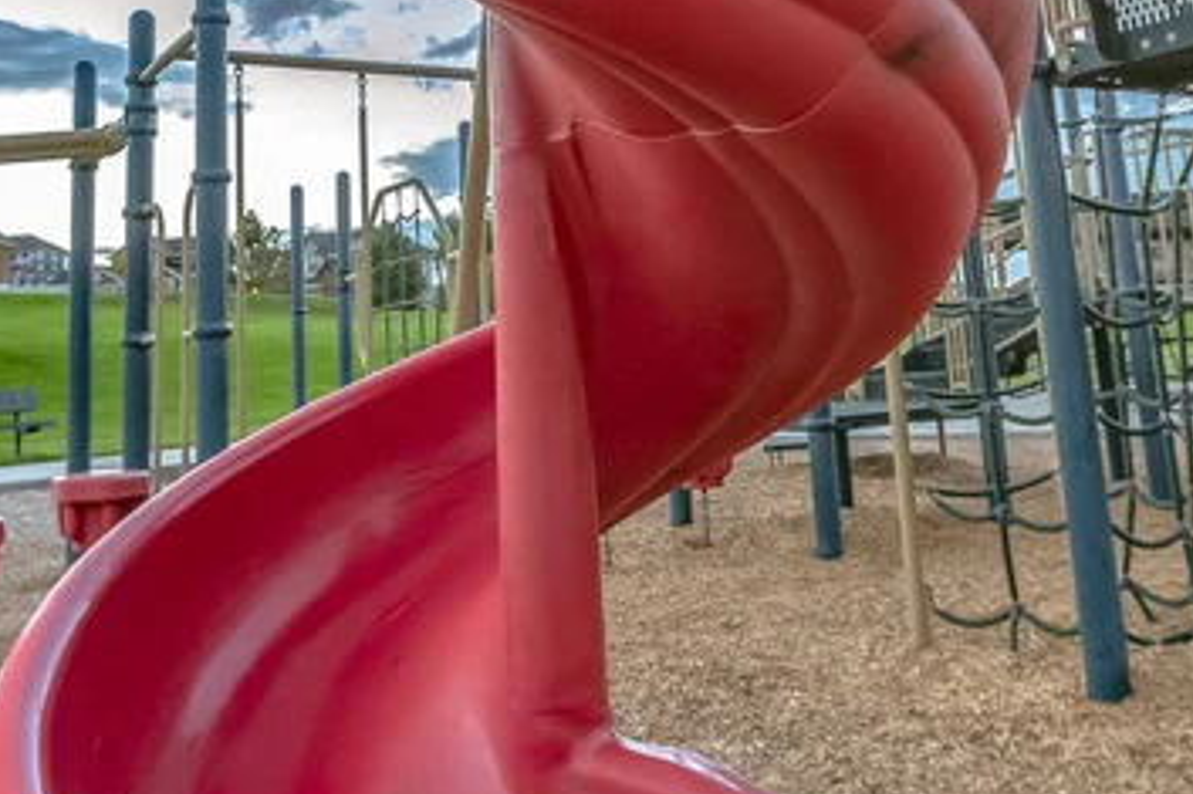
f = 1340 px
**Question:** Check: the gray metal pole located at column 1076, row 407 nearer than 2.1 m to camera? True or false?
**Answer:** False.

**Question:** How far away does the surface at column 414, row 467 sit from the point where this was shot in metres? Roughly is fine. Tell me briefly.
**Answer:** 2.3 m or so.

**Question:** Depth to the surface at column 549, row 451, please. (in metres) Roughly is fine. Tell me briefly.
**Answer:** 2.0 m.

